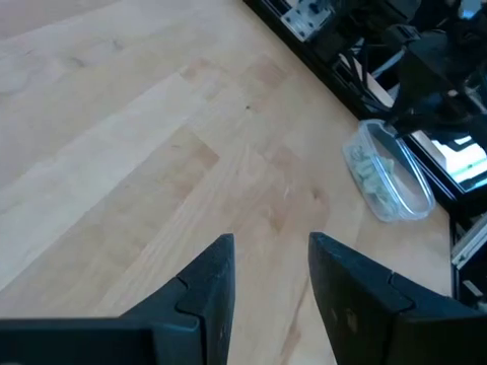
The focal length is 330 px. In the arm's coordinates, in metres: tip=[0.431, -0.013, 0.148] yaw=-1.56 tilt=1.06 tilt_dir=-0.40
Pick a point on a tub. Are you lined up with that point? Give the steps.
Tub: pixel (389, 183)
Spot straight below the gripper: (121, 318)
Offset right in the image: about 0.284 m
Offset up in the image: about 0.184 m
Image right, in the arm's axes = (cos(yaw), sin(yaw)) = (cos(-1.56), sin(-1.56)) = (0.011, -1.000)
Image up, in the arm's axes = (-sin(yaw), cos(yaw)) = (1.000, 0.011)
Move = offset right * image right + offset up * image up = 0.284 * (0.011, -1.000) + 0.184 * (1.000, 0.011) = (0.187, -0.282) m
Goal = tip + move = (0.431, -0.013) + (0.187, -0.282) = (0.618, -0.295) m
Distance to move = sqrt(0.187^2 + (-0.282)^2) = 0.338 m
Lined up (within 0.02 m)? 0.338 >= 0.02, so no
